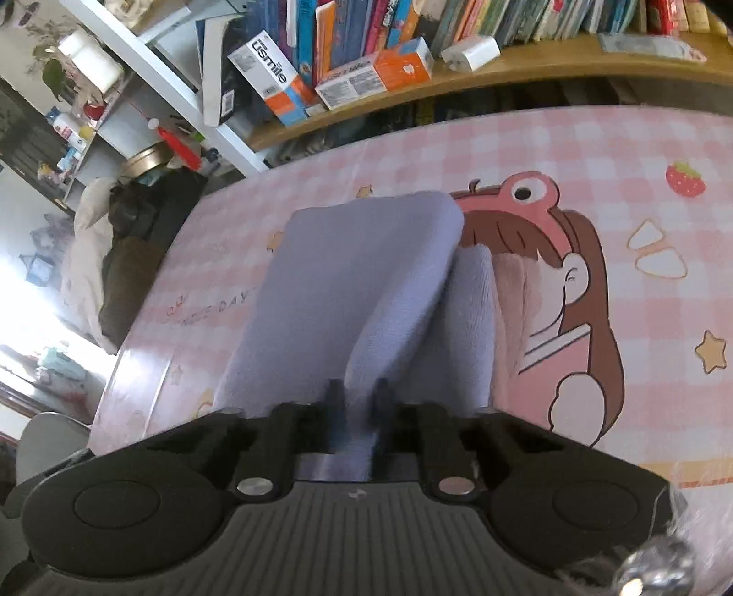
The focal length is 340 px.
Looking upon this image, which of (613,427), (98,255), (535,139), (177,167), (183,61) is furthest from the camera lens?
(177,167)

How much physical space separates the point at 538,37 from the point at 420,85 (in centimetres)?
16.2

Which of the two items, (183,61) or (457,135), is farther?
(183,61)

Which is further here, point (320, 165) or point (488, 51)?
point (320, 165)

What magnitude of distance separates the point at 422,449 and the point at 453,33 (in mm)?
432

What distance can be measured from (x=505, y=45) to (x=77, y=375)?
436.5 cm

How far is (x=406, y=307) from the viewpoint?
0.149 m

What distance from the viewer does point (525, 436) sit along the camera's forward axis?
0.233 feet

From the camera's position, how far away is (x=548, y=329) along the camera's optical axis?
0.594ft

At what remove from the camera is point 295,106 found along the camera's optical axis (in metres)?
0.417

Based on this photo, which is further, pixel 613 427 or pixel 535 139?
pixel 535 139

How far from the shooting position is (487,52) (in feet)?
0.892

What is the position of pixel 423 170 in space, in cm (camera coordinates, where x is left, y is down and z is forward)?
(-6.7, -13.0, 30.9)

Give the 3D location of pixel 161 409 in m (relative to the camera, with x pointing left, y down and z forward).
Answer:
(0.233, 0.126, 0.353)

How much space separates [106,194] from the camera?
26.74 inches

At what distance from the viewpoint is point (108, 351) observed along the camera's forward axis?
608 mm

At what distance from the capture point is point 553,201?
0.217 m

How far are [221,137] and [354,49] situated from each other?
24.6 centimetres

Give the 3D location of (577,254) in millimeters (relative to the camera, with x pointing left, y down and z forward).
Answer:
(-148, -34, 190)

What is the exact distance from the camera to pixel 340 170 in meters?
0.385

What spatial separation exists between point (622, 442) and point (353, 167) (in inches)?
14.43

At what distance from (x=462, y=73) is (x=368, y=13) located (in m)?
0.142

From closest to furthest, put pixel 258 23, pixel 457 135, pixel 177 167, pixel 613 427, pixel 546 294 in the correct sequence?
pixel 613 427, pixel 546 294, pixel 457 135, pixel 258 23, pixel 177 167
